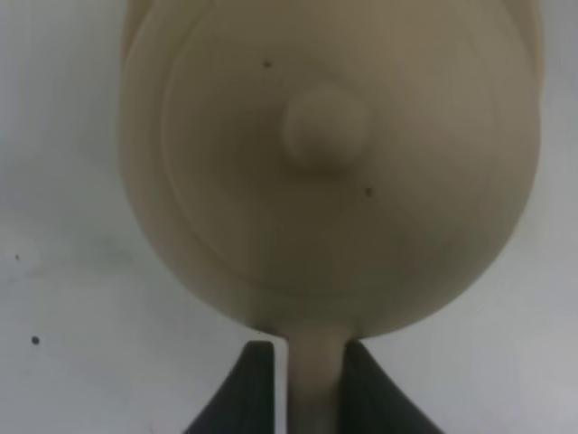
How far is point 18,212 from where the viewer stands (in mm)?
163

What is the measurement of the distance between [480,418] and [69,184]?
0.15 meters

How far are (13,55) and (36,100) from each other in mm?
13

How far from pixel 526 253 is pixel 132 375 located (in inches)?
5.07

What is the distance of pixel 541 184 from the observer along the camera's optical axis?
0.540ft

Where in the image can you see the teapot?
[330,154]

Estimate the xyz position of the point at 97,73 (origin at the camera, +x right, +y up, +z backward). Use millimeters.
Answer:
(-52, 39, -152)

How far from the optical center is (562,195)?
16.4 centimetres

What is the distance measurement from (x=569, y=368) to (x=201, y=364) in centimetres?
11.6

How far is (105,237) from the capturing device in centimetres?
16.5

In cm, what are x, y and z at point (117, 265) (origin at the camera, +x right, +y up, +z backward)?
(-5.1, -1.5, -16.7)

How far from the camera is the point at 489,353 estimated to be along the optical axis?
0.586 ft

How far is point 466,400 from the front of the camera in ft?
0.60

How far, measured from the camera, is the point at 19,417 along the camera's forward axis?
183 millimetres

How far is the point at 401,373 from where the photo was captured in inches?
7.22
